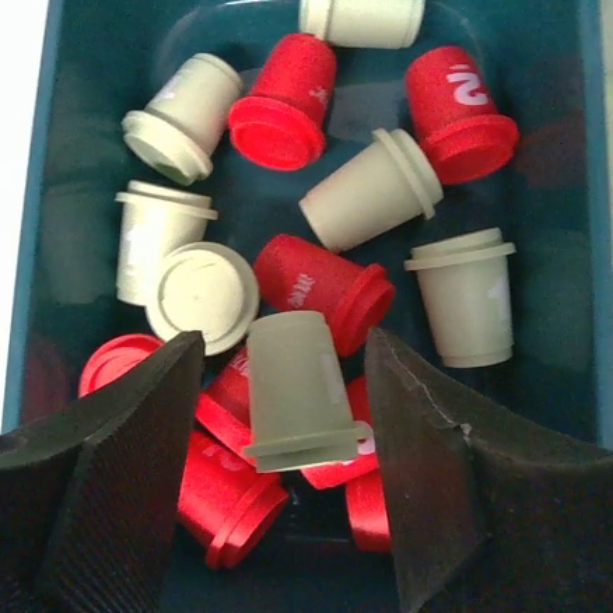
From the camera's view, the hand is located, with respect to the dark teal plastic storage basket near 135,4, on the right.
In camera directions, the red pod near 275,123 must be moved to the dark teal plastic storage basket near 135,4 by 0.05 m left, 0.05 m up and 0.02 m forward.
